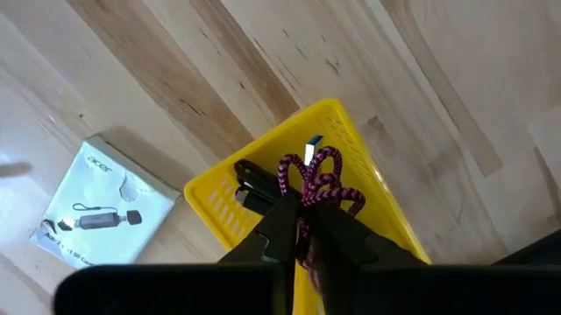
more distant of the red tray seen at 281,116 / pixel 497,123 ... Can't see any red tray
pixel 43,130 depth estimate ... 9.2 inches
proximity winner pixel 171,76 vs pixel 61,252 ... Pixel 171,76
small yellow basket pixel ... 373,171
